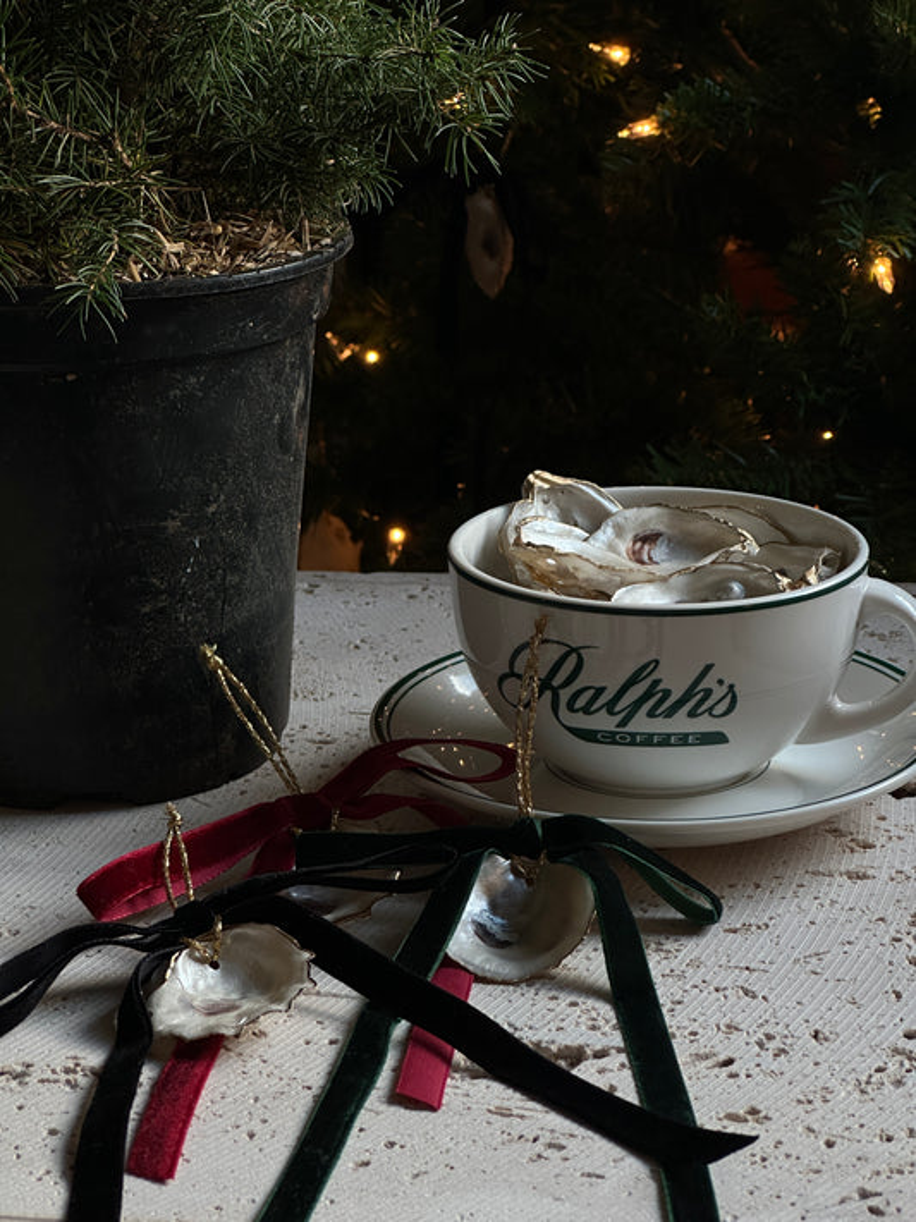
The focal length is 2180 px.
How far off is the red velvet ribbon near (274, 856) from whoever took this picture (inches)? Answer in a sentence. The distance from the camera to the red velvet ribbon near (274, 856) is 28.9 inches.
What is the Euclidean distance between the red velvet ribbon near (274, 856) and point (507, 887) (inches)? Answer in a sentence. A string stretched from the red velvet ribbon near (274, 856) to point (507, 887) would measure 3.2 inches.
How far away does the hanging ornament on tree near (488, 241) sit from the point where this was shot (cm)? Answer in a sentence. The hanging ornament on tree near (488, 241) has a depth from the camera of 120.5 centimetres.
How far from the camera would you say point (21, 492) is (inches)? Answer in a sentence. The camera is separated from point (21, 492) by 29.6 inches.
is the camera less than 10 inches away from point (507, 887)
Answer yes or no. No
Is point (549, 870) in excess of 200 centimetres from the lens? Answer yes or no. No
